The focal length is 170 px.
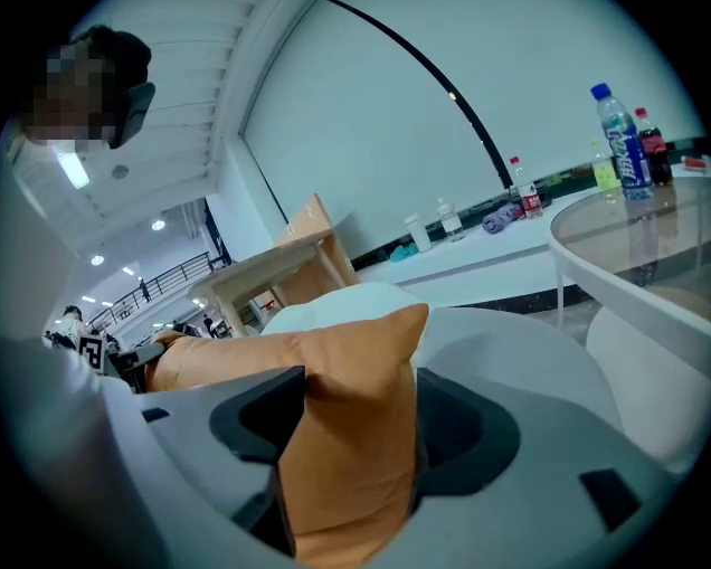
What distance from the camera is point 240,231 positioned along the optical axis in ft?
6.788

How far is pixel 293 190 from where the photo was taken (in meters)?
1.386

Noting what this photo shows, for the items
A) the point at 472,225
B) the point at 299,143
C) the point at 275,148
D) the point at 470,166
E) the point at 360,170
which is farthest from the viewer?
the point at 275,148

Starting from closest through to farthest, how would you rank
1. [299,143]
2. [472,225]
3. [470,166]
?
[470,166] < [472,225] < [299,143]

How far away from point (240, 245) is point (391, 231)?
2.436 meters

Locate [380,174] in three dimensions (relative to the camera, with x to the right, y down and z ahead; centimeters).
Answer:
(14.6, -64.5, 87.3)

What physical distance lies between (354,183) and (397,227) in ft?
1.341

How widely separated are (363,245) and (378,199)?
35.0cm

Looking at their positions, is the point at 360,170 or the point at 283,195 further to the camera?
the point at 283,195

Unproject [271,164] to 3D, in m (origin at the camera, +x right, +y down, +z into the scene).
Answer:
(-0.870, -1.230, 1.397)

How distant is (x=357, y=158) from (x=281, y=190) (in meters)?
0.986

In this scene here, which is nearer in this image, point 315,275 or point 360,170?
point 360,170

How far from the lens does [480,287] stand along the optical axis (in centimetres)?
63.5

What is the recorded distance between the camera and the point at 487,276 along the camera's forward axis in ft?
1.949

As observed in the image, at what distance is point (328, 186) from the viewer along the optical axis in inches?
44.89

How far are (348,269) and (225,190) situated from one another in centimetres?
238.6

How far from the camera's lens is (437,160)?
659 millimetres

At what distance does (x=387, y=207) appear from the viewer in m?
0.955

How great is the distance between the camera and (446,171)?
2.174ft

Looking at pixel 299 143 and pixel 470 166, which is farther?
pixel 299 143

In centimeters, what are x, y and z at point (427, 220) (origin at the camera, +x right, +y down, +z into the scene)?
(39.8, -35.3, 84.6)

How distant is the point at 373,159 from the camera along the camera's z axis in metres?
0.844

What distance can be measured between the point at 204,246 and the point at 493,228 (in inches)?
293.85
